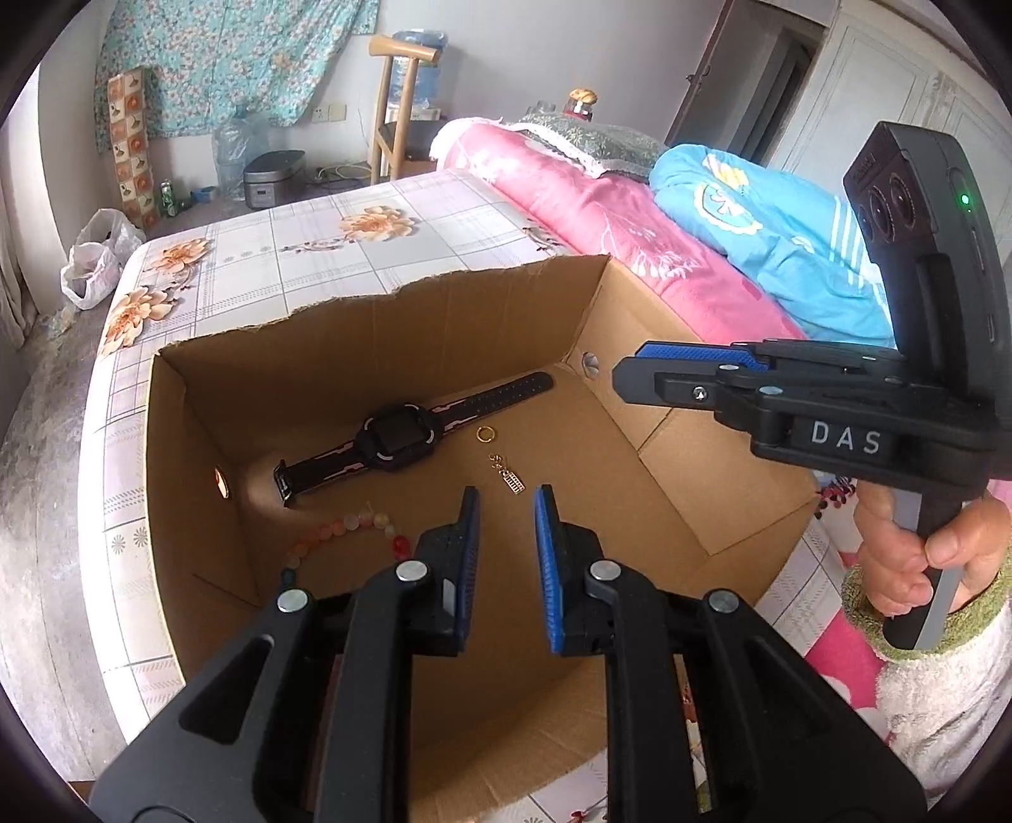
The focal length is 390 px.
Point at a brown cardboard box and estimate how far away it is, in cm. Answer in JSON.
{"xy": [672, 492], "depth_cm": 27.8}
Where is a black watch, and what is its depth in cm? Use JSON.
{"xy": [395, 438], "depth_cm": 24.6}
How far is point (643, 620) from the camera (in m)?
0.06
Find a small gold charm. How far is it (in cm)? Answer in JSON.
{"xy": [500, 467], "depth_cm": 26.5}
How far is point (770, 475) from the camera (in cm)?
20.1
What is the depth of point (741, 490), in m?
0.22
